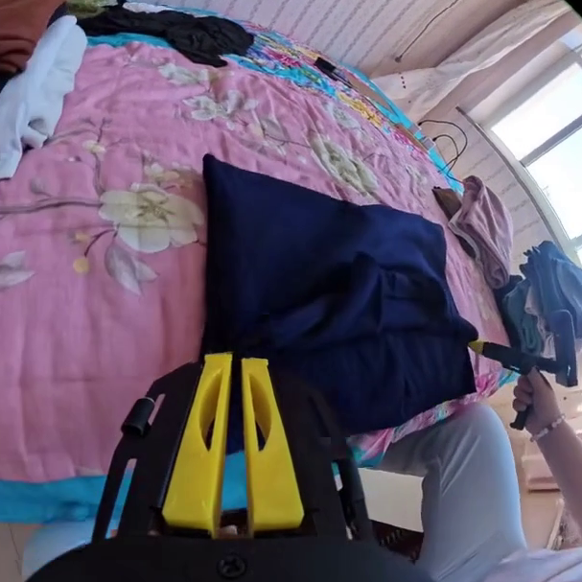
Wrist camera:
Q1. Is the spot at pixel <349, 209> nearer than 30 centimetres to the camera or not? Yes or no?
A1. No

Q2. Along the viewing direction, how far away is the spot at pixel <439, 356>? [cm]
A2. 38.1 centimetres

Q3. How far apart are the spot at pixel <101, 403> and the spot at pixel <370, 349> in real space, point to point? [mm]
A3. 265 millimetres

